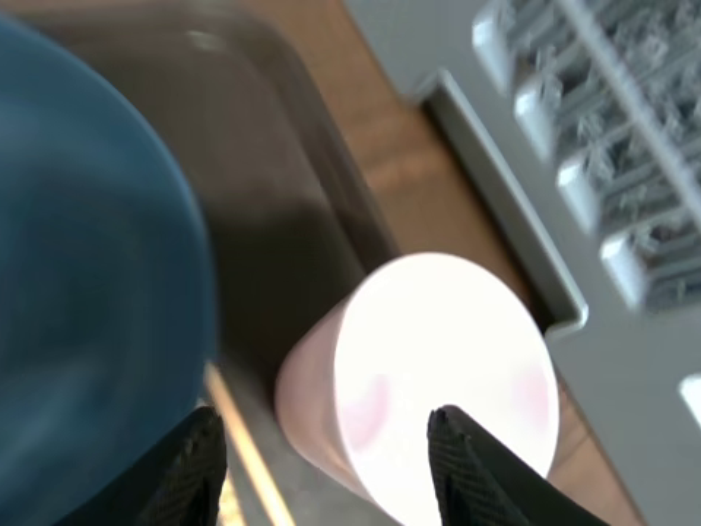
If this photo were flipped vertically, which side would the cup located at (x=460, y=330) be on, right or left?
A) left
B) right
B
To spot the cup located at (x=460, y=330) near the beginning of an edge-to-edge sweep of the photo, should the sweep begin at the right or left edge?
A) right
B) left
A
